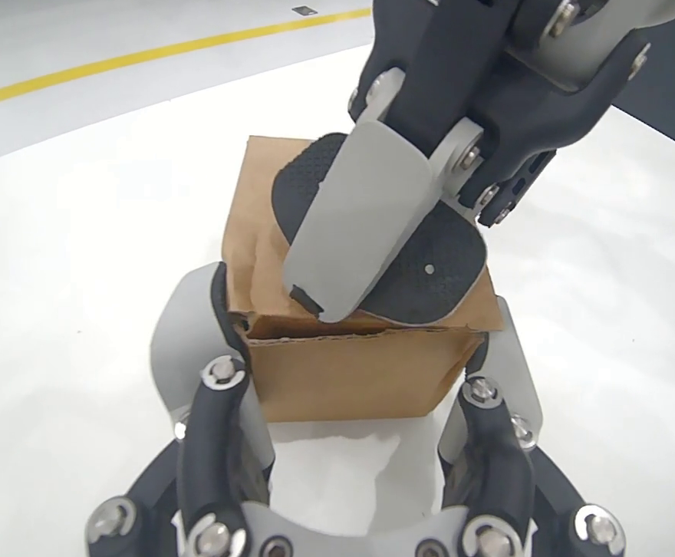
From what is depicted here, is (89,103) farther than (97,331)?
Yes

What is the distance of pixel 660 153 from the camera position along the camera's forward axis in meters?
0.36

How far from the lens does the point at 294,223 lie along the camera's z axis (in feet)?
0.34

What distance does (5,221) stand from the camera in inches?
8.21

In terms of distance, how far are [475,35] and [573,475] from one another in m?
0.18

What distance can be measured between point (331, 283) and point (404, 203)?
1.10 inches

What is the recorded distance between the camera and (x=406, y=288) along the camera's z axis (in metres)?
0.10

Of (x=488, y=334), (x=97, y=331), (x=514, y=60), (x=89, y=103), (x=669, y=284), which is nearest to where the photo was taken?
(x=514, y=60)

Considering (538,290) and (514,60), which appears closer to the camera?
(514,60)

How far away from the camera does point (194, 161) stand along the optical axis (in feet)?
0.84

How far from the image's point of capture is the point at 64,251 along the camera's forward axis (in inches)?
7.89

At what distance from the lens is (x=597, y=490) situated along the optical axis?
15.3 cm

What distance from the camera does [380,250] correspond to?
0.09 metres

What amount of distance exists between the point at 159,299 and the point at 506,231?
0.732ft

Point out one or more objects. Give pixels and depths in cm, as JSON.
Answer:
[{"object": "carton", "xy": [349, 379], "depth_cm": 12.6}]

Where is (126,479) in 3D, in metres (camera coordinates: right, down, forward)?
(-0.082, 0.078, 0.138)

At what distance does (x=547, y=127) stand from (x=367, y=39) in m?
2.45

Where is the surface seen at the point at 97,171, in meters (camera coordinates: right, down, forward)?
(-0.154, -0.069, 0.240)
